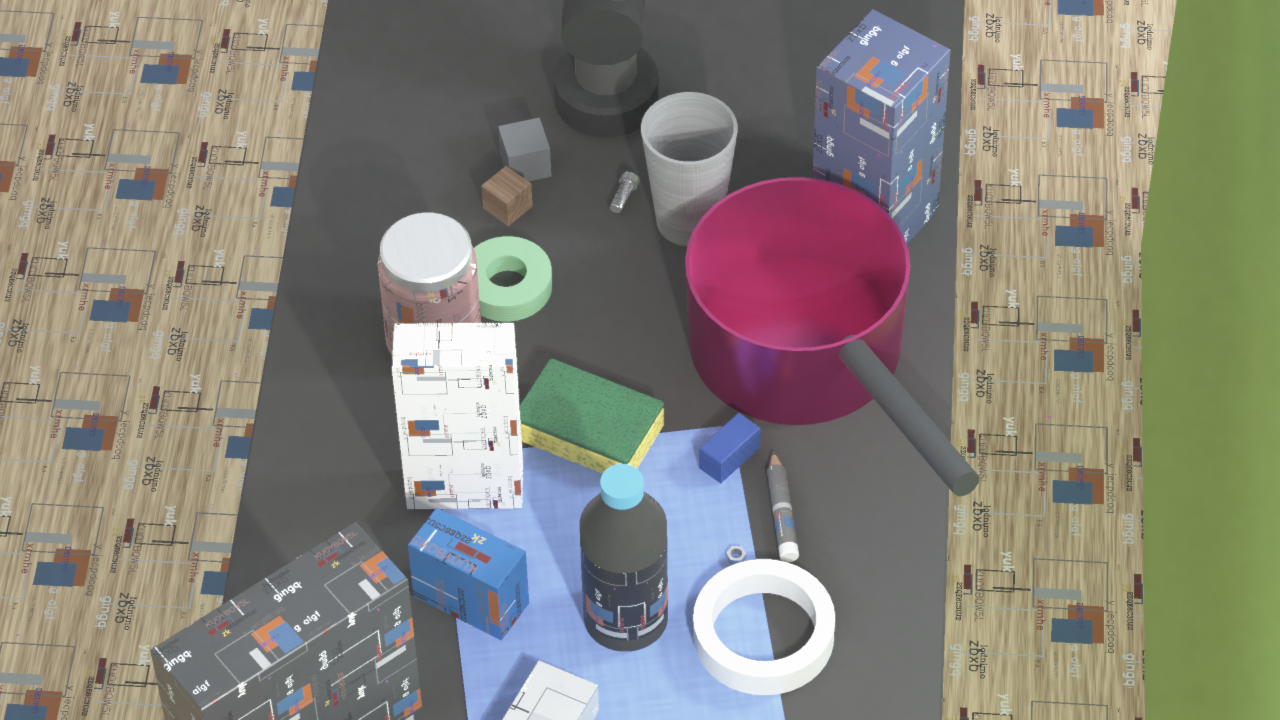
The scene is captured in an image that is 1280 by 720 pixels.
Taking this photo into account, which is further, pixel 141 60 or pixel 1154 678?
pixel 141 60

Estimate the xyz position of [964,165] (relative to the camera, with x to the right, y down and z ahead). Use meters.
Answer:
(0.370, -0.222, 4.225)

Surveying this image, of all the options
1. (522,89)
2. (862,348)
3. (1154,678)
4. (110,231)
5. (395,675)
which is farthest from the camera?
(110,231)

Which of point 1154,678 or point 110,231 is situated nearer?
point 1154,678

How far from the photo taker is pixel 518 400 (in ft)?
8.961

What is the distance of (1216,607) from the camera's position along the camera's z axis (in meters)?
3.110

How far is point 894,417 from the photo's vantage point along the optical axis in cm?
270.4

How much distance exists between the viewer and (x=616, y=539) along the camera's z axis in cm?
260.2

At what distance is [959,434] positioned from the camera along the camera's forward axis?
13.093 feet

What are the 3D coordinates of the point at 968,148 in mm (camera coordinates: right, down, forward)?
(376, -242, 4241)

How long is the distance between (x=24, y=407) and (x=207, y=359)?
205 mm

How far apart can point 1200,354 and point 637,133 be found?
650 millimetres

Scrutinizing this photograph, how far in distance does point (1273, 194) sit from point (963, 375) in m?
1.213

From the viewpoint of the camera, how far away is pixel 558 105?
3011 mm

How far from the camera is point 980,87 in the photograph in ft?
14.101

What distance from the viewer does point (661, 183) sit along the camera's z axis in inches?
113.33

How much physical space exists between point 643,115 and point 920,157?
0.257m
